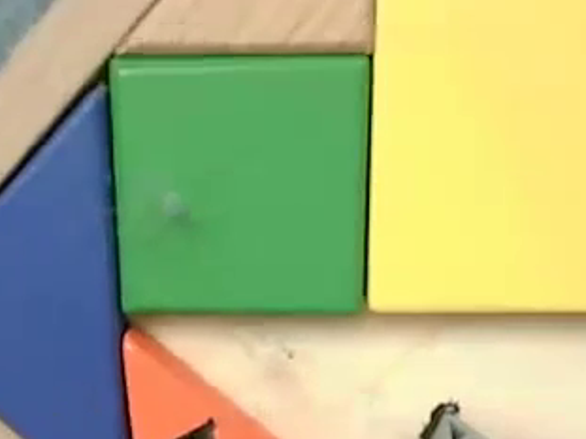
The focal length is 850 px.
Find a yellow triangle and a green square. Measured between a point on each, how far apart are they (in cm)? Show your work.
Yellow triangle: pixel (547, 138), depth ≈ 11.5 cm
Green square: pixel (242, 181), depth ≈ 11.7 cm
Difference in the image plane ≈ 4.2 cm
Depth difference = 11.7 − 11.5 = 0.2 cm
Total distance = √(difference in the image plane² + depth difference²) = √(4.2² + 0.2²) = 4.2 cm
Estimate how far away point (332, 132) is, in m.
0.115
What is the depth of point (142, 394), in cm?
12.8
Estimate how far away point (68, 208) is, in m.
0.120
